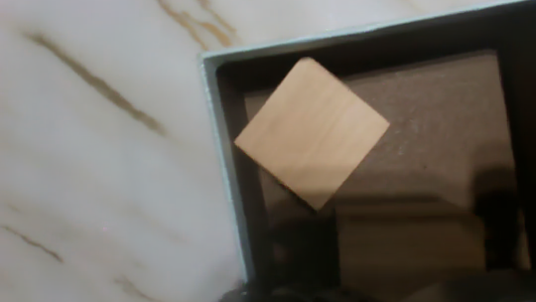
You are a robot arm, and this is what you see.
* **object width the light-tan wooden block at (310,136):** 47 mm
* **the light-tan wooden block at (310,136) camera distance:** 193 mm
